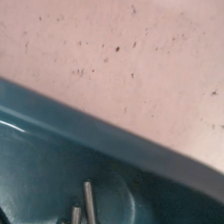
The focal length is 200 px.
(1) Checking: how far is point [13, 0] from my camera right now? Roughly is fine.
Solution: ~95 millimetres.
(2) Camera-to-point [132, 40] range? Roughly is fine.
Solution: ~111 millimetres.
(3) depth of point [204, 61]
Roughly is fine.
Solution: ~121 millimetres.
